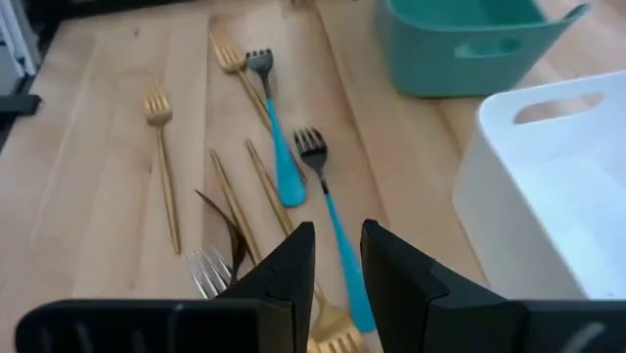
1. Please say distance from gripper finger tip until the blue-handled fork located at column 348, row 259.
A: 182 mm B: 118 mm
B
